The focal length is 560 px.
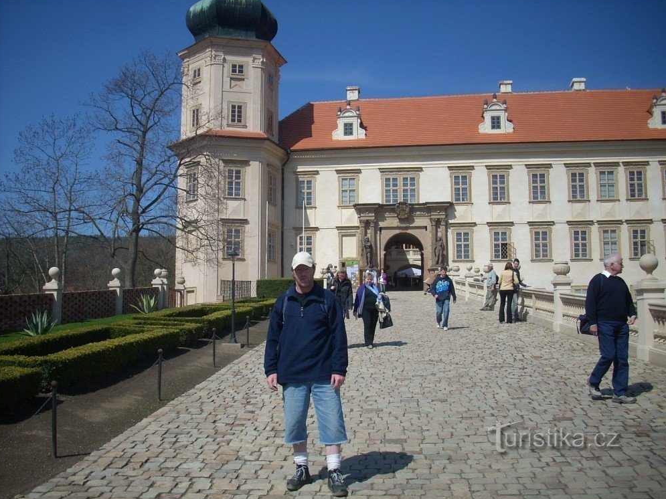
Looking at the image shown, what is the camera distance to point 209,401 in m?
8.30

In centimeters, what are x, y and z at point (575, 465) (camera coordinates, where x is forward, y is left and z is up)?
(520, -228, -203)

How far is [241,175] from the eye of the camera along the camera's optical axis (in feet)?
118

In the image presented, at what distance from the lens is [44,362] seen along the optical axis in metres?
8.31

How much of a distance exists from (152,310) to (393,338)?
1161 centimetres

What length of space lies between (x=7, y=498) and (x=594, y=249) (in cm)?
3916

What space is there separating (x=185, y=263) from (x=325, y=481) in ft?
99.0

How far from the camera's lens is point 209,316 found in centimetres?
1624

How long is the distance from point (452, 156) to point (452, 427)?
114 ft

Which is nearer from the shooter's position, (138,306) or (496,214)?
(138,306)

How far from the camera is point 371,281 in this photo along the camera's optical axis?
1338cm

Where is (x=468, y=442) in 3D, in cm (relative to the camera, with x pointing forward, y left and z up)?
(596, -145, -207)

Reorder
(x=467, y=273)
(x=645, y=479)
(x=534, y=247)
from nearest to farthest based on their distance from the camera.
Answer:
1. (x=645, y=479)
2. (x=467, y=273)
3. (x=534, y=247)

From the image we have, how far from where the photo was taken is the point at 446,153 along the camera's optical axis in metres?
39.3

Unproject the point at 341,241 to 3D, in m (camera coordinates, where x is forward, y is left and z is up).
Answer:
(39.50, -0.62, 0.59)

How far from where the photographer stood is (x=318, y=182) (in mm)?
40089

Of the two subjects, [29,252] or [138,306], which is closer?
[138,306]

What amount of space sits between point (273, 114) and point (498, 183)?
653 inches

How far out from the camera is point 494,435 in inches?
242

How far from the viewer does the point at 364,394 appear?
832 cm

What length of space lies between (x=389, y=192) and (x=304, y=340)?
35.4 meters

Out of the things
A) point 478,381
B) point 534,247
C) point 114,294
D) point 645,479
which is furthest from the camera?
point 534,247

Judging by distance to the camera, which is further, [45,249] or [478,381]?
[45,249]
